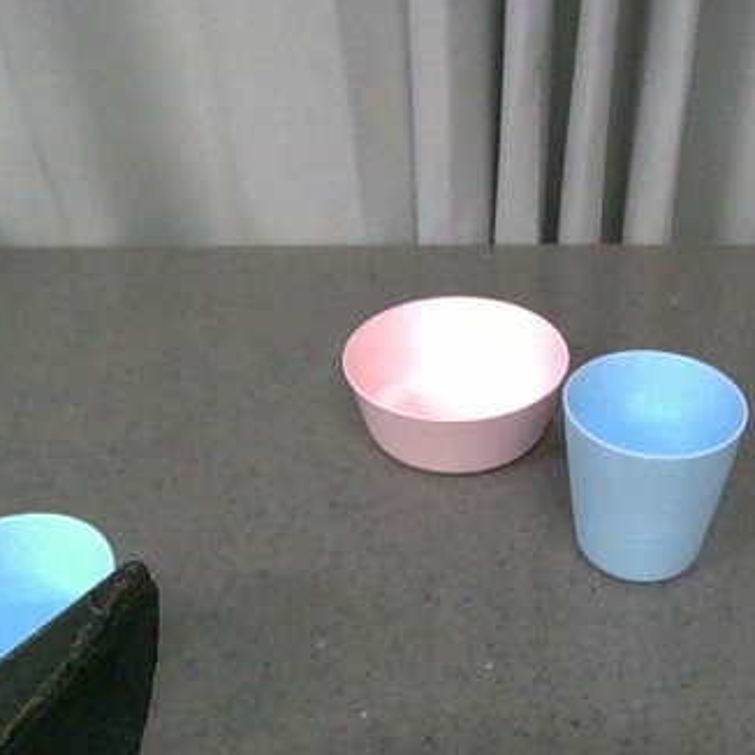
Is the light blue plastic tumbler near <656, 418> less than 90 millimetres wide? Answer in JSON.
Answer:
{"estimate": true}
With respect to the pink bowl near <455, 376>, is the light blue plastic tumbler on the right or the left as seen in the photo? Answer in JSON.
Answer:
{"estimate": "right"}
